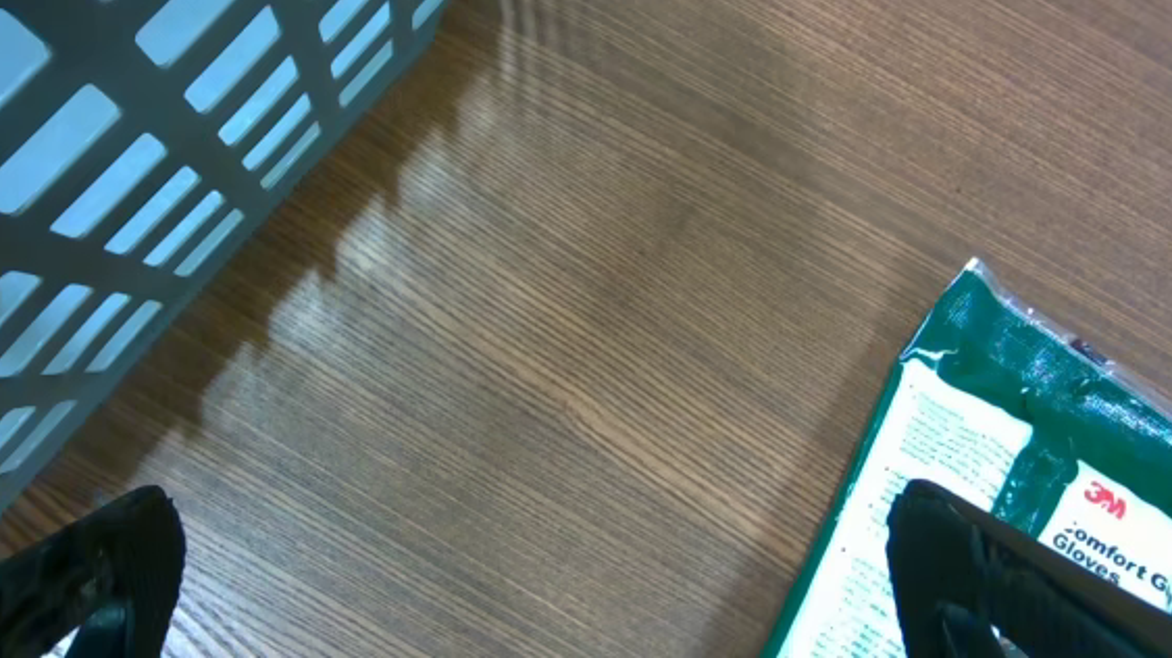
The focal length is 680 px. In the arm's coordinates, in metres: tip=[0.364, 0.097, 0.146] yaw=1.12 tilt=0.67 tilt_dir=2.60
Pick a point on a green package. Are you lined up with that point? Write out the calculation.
Green package: pixel (1014, 419)
Going straight down, the gripper lands at: (504, 465)
Gap right in the image ≈ 0.195 m
Gap up in the image ≈ 0.017 m
Image right, in the arm's axes = (cos(yaw), sin(yaw)) = (cos(1.12), sin(1.12)) = (0.436, 0.900)
Image up, in the arm's axes = (-sin(yaw), cos(yaw)) = (-0.900, 0.436)
Move = gap right * image right + gap up * image up = 0.195 * (0.436, 0.900) + 0.017 * (-0.900, 0.436) = (0.070, 0.183) m
New position = tip + move = (0.364, 0.097) + (0.070, 0.183) = (0.434, 0.280) m
Distance to move = sqrt(0.070^2 + 0.183^2) = 0.196 m
Lined up (within 0.02 m)? 0.196 >= 0.02, so no
